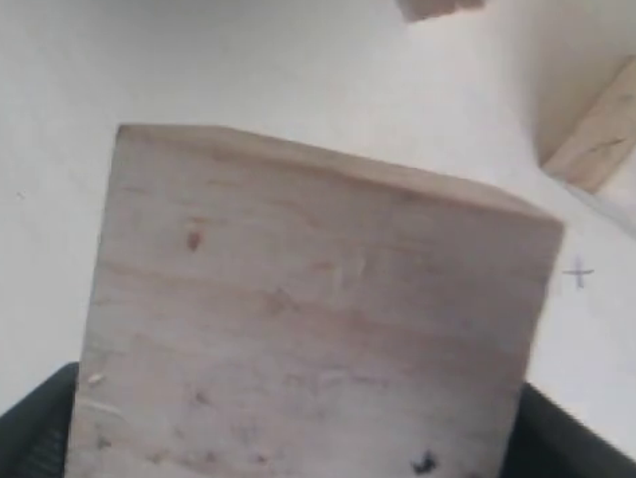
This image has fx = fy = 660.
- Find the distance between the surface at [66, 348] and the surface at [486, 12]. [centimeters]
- About 16.9 centimeters apart.
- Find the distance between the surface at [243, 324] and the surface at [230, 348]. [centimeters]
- About 0.4 centimeters apart.
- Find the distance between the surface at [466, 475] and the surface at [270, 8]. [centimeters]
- About 14.5 centimeters apart.
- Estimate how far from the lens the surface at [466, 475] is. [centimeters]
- I'd estimate 8.8 centimeters.
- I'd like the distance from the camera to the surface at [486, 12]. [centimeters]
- The surface at [486, 12] sits about 19.3 centimeters away.
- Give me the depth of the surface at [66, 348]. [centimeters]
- The surface at [66, 348] sits about 22.0 centimeters away.
